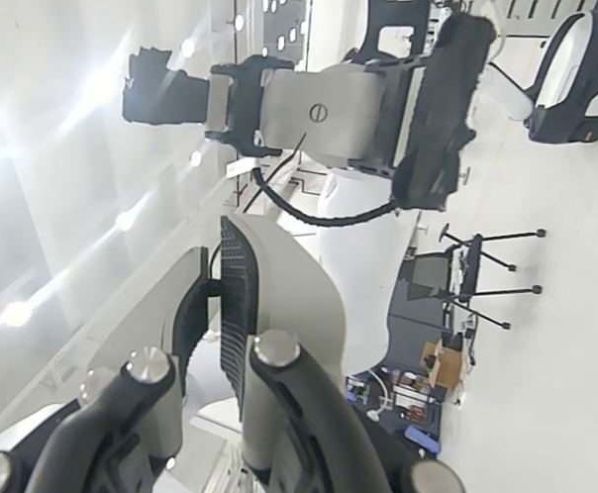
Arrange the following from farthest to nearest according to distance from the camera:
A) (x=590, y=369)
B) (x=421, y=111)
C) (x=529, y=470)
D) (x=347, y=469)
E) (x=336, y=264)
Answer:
(x=529, y=470)
(x=590, y=369)
(x=336, y=264)
(x=421, y=111)
(x=347, y=469)

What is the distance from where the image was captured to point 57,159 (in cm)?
439.6

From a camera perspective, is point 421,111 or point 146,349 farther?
point 421,111

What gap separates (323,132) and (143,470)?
22.1cm

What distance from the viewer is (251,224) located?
13.6cm

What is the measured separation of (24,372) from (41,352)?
0.926 feet

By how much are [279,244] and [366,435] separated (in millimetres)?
58

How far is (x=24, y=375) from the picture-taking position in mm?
4514

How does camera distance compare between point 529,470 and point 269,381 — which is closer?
point 269,381

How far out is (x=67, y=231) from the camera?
4769mm

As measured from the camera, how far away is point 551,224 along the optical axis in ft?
10.773

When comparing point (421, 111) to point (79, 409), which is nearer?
point (79, 409)

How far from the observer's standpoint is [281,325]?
11.3 cm

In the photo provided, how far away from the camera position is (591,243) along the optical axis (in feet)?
8.656

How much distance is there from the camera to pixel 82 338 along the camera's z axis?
5.216 m

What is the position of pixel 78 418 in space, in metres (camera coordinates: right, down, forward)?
(-0.043, 0.034, 0.080)

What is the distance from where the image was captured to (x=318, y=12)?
752.3cm

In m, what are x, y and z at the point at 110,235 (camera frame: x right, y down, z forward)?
(-2.525, -0.147, 5.485)

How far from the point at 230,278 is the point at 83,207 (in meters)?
5.540

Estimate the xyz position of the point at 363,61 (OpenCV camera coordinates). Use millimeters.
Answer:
(36, -113, 282)

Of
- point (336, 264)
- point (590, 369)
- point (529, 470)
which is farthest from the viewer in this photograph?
point (529, 470)

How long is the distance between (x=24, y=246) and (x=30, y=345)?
122.7 centimetres

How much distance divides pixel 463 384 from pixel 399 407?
89.6 cm
